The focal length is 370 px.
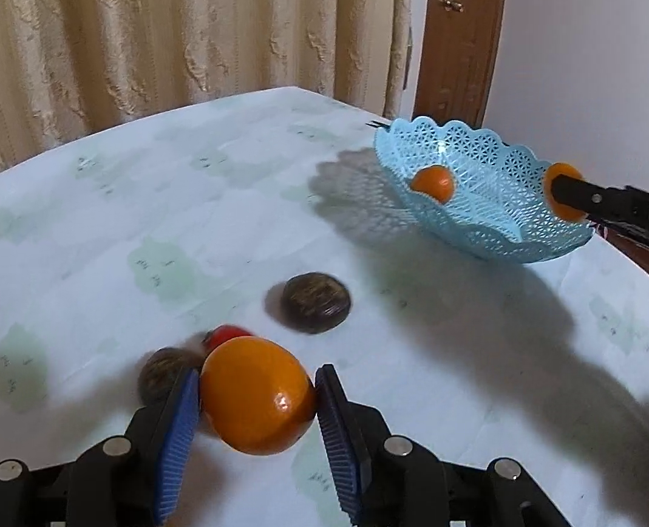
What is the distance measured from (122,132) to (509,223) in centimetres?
44.8

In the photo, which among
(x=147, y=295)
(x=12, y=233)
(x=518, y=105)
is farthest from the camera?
(x=518, y=105)

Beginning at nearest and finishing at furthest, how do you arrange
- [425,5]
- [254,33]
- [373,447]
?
1. [373,447]
2. [254,33]
3. [425,5]

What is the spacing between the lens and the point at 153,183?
0.332m

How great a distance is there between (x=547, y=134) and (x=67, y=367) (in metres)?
2.608

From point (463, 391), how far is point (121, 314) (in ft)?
0.717

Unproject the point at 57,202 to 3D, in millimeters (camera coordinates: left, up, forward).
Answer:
(260, 65, 297)

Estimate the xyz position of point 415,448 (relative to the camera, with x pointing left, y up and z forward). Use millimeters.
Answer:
(-23, -42, 78)

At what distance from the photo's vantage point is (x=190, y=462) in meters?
0.154

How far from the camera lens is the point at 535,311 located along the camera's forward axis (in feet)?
0.845

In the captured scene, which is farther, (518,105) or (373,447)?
(518,105)

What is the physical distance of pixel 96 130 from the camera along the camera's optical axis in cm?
58.0

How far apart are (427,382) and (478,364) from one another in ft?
0.134

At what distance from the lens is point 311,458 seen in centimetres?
16.5

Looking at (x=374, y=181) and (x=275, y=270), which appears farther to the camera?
(x=374, y=181)

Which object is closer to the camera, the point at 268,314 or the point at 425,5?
the point at 268,314

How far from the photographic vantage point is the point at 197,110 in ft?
1.507

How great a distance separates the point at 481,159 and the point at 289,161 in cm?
21.4

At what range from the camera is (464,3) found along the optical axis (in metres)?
1.409

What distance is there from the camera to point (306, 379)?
0.391 ft

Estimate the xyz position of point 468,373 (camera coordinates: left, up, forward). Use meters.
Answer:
(-0.091, -0.065, 0.212)

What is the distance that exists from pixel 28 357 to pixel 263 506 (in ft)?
0.564

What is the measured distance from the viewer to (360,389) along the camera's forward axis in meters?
0.198
